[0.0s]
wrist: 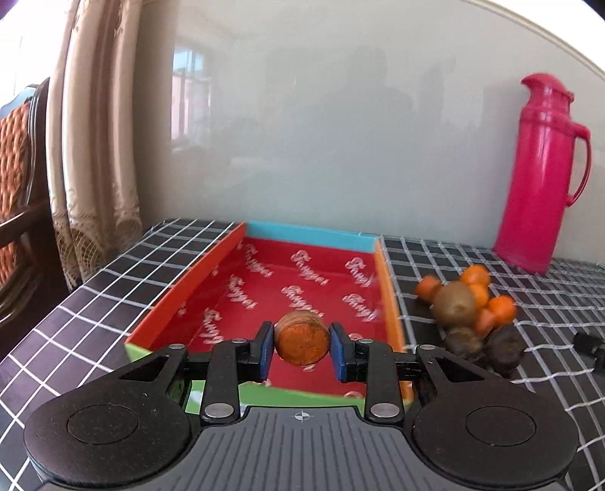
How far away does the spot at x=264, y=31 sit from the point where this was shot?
15.9 inches

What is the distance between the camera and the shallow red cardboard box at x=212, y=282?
10.8 inches

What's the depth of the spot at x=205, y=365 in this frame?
3.5 inches

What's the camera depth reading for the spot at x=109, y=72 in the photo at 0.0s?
14.8 inches

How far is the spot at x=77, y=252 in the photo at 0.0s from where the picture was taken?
17.7 inches

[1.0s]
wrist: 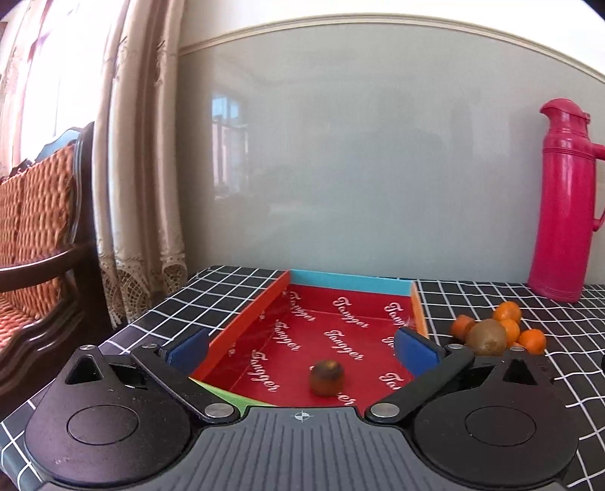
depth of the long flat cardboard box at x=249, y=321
10.9 inches

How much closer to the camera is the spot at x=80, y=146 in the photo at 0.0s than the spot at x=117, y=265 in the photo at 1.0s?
5.1 inches

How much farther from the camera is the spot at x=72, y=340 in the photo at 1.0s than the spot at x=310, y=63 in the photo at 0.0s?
3.1 inches

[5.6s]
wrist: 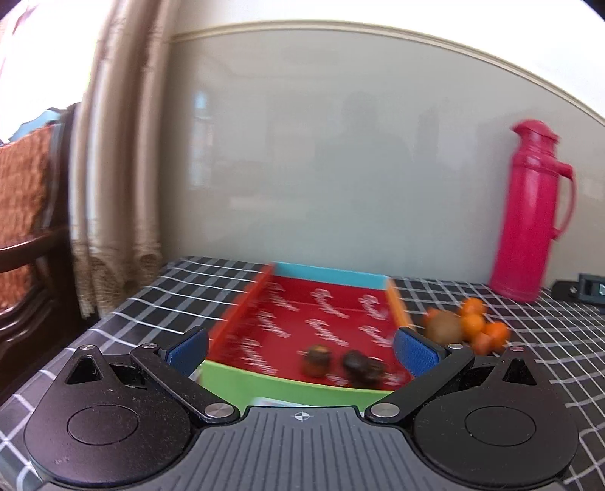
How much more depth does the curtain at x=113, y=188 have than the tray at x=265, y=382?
12.1 inches

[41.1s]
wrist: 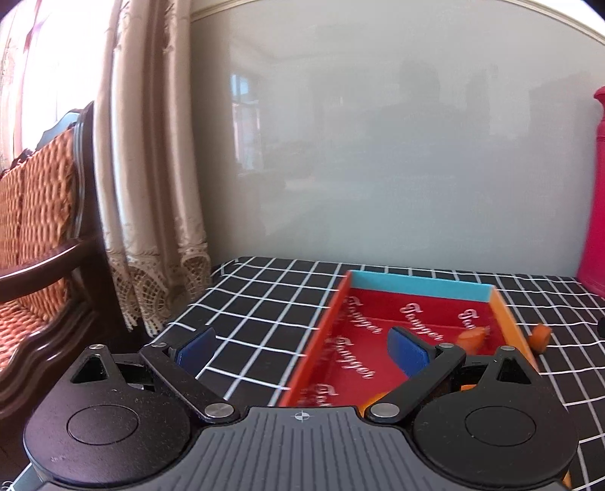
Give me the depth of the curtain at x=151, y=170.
17.9 inches

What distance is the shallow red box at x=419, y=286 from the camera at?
11.2 inches

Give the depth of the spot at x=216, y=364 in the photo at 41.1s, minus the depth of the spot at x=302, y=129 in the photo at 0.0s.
-8.9 inches

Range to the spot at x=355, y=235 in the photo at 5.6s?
22.6 inches

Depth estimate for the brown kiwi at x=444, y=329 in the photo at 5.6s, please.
11.7 inches

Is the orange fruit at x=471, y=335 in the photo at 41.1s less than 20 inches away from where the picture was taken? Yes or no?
yes

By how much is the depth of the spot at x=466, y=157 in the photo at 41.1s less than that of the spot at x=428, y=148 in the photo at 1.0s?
3.0 inches

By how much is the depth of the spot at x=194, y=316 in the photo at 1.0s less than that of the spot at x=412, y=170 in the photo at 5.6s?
5.9 inches

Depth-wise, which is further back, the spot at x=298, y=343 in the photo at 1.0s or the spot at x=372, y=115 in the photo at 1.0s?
the spot at x=372, y=115 in the photo at 1.0s

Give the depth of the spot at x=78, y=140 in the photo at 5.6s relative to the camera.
16.1 inches

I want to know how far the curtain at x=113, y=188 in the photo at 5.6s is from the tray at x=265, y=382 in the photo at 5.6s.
21.0 inches

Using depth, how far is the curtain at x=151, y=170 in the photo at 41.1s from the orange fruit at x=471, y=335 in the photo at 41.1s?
21.8 inches

